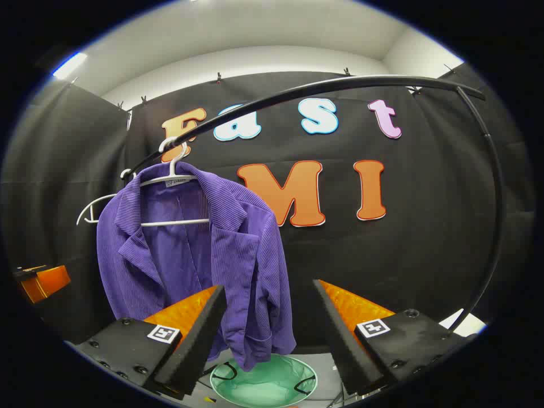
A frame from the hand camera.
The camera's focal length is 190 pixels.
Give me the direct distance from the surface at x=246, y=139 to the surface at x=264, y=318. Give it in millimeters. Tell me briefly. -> Straight-line distance, the surface at x=246, y=139 to the surface at x=264, y=318: 784 mm.
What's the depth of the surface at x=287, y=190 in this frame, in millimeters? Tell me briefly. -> The surface at x=287, y=190 lies at roughly 771 mm from the camera.
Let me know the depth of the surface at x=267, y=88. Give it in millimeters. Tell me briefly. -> The range from the camera to the surface at x=267, y=88 is 796 mm.
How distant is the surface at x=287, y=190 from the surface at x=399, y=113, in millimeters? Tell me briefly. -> The surface at x=287, y=190 lies at a distance from the surface at x=399, y=113 of about 924 mm.
